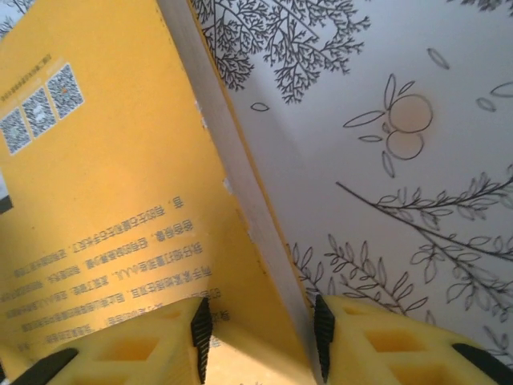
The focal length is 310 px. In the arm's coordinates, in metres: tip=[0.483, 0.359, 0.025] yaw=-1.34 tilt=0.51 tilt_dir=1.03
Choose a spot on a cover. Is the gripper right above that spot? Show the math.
Cover: pixel (104, 200)
Where the gripper would land: (262, 311)
Offset right in the image: about -0.051 m
Offset up in the image: about 0.033 m
Image right, in the arm's axes = (cos(yaw), sin(yaw)) = (cos(-1.34), sin(-1.34)) = (0.229, -0.973)
Image up, in the arm's axes = (-sin(yaw), cos(yaw)) = (0.973, 0.229)
Move = offset right * image right + offset up * image up = -0.051 * (0.229, -0.973) + 0.033 * (0.973, 0.229) = (0.020, 0.057) m
New position = tip + move = (0.483, 0.359) + (0.020, 0.057) = (0.503, 0.416) m
Distance to move = sqrt(0.020^2 + 0.057^2) = 0.060 m
Lined up (within 0.02 m)? 0.060 >= 0.02, so no
